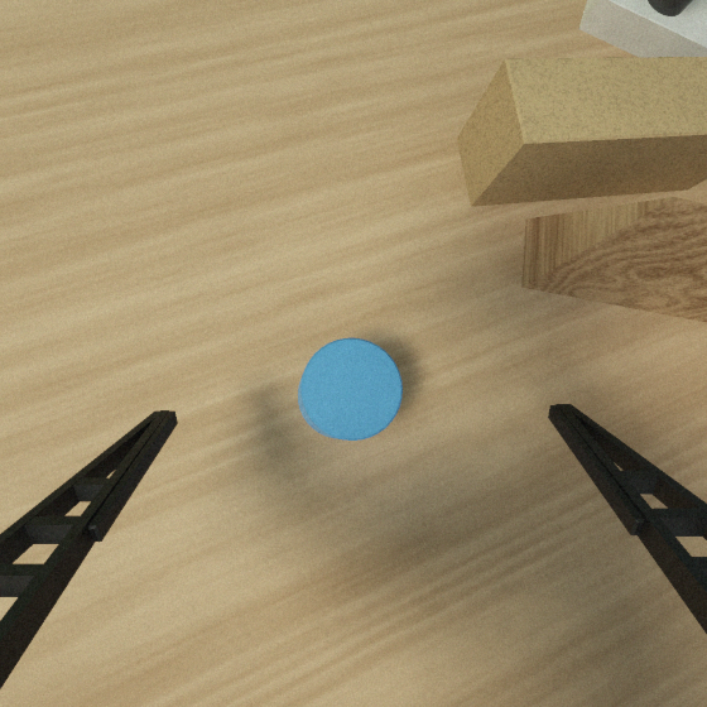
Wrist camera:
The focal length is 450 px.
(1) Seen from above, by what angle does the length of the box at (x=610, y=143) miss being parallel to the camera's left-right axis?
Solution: About 9°.
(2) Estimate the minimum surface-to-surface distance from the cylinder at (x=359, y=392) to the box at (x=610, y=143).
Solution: About 85 millimetres.
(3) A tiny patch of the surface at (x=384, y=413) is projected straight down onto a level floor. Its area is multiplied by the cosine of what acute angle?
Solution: About 1°.
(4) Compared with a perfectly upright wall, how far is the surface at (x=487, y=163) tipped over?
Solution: About 0°.
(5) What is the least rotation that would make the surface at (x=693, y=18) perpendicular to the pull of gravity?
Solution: About 0°.
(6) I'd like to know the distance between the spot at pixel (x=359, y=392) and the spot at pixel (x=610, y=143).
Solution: About 129 millimetres.
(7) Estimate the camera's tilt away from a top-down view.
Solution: About 13°.
